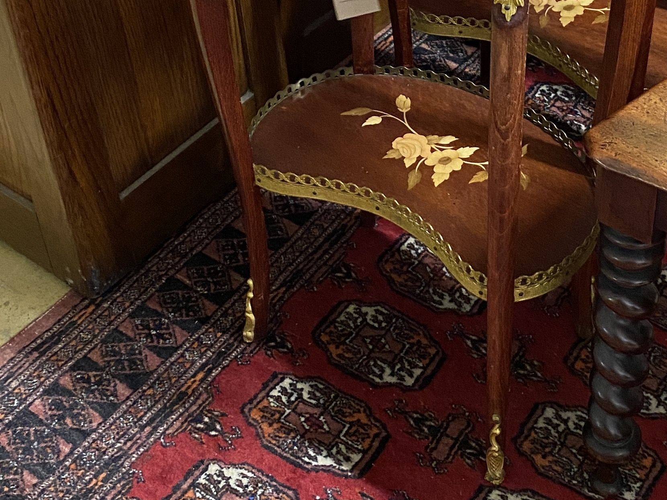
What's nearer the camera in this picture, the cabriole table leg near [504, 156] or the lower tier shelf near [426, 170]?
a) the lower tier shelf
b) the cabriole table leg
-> b
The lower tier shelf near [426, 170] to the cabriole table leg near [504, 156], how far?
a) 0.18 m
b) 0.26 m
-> b
